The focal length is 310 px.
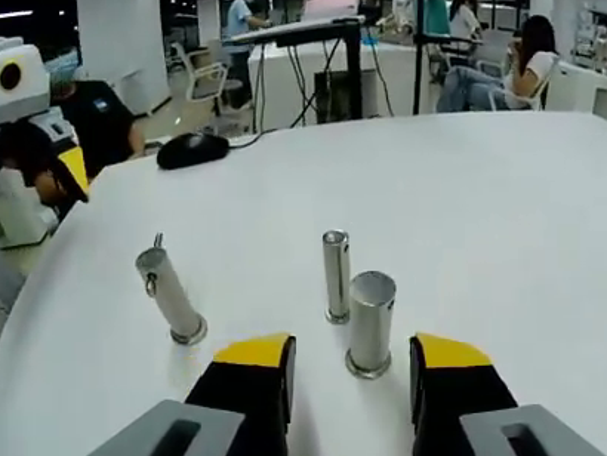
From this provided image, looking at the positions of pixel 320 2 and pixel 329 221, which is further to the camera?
pixel 320 2

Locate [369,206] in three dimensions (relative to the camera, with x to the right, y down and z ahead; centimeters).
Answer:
(6.2, -2.0, 28.8)

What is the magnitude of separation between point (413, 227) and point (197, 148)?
30.1 cm

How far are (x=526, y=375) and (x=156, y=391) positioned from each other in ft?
0.70

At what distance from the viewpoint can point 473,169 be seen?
0.33 m

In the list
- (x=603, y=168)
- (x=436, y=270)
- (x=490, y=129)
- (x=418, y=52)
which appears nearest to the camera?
(x=436, y=270)

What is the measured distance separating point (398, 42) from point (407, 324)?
7.387 ft

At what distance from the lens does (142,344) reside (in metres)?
0.18

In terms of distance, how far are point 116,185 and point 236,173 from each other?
19.0 centimetres

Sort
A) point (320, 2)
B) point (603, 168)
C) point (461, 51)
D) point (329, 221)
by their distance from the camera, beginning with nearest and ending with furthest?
point (329, 221), point (603, 168), point (320, 2), point (461, 51)

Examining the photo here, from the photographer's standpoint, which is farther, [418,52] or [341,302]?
[418,52]

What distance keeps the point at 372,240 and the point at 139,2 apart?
16.128ft

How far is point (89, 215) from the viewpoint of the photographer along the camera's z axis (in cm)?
33.1

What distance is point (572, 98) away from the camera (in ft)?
6.57

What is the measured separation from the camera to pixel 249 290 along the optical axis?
21.8 cm

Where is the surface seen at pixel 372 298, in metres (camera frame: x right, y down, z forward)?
(0.027, 0.029, 0.123)

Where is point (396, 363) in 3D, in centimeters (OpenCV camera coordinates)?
(5.0, 7.7, 15.9)

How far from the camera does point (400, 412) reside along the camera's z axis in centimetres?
13.5

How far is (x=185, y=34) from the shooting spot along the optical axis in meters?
4.50

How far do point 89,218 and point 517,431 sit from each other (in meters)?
0.42

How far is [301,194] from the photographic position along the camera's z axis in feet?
1.04

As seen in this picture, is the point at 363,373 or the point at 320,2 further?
the point at 320,2

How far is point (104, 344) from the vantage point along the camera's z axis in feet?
0.59
